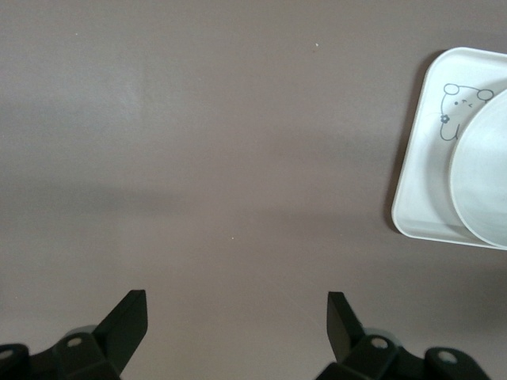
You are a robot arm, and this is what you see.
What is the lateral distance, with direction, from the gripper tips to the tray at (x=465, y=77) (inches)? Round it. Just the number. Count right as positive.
10
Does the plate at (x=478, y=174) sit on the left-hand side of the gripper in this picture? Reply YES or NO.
NO
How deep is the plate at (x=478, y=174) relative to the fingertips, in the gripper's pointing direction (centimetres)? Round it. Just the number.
22
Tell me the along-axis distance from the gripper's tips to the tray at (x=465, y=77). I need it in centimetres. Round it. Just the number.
20
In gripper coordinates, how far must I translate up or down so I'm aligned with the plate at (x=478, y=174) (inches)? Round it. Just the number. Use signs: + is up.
3
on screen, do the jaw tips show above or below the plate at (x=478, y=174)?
below
